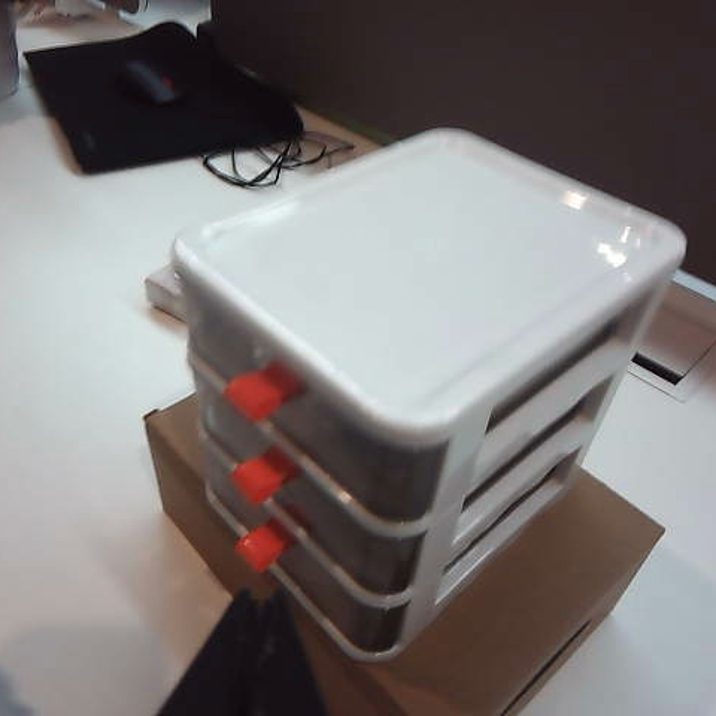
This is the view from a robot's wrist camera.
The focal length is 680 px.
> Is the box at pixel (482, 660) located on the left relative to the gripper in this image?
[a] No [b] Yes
[a]
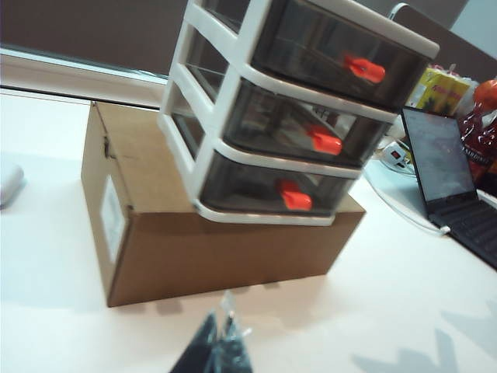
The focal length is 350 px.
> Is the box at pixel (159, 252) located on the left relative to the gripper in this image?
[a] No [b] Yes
[b]
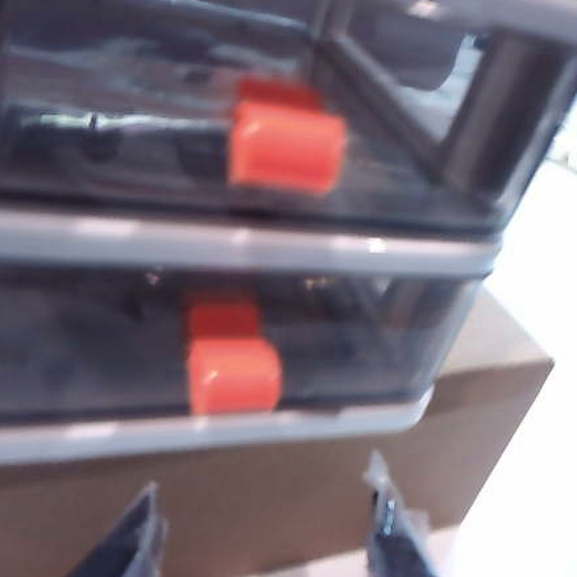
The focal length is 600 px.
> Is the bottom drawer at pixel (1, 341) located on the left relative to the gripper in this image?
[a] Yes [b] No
[a]
